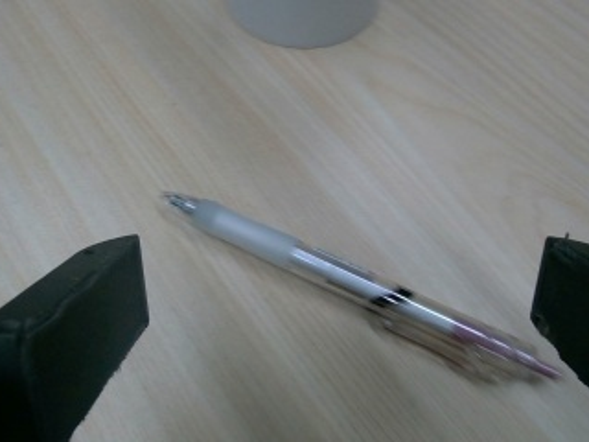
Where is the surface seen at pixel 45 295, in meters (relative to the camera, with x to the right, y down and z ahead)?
(-0.039, 0.012, 0.062)

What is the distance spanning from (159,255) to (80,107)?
79 millimetres

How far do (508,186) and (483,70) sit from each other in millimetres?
64

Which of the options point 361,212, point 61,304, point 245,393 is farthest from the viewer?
point 361,212

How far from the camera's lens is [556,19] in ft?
0.68

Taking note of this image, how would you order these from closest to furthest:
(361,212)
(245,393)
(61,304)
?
(61,304) < (245,393) < (361,212)

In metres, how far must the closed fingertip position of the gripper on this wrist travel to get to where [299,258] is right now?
0.03

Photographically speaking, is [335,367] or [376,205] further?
[376,205]

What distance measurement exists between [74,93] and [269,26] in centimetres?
9.4

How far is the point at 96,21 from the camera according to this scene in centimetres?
19.3

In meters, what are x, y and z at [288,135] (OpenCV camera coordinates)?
(-0.003, -0.036, 0.170)

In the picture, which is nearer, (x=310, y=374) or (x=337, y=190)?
(x=310, y=374)

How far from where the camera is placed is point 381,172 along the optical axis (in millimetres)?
165

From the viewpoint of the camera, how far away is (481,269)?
0.15m

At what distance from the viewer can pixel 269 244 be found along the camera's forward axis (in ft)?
0.46

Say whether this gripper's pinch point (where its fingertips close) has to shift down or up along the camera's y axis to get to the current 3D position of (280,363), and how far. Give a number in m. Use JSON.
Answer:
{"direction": "down", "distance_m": 0.041}

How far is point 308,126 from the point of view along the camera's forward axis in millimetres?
173

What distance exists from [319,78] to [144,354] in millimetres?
135

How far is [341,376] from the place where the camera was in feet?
0.43

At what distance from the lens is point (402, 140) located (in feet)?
0.56

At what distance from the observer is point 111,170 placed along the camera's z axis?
0.525 feet

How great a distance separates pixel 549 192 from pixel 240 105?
0.14 meters

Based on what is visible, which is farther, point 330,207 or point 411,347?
point 330,207

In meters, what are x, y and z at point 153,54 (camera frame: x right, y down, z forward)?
(-0.065, -0.077, 0.186)

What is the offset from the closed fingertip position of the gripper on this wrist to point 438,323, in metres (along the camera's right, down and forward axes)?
(0.036, 0.027, 0.019)

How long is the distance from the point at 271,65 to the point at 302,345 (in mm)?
126

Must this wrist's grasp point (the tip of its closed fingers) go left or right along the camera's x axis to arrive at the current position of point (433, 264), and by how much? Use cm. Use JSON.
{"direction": "right", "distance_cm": 4.1}
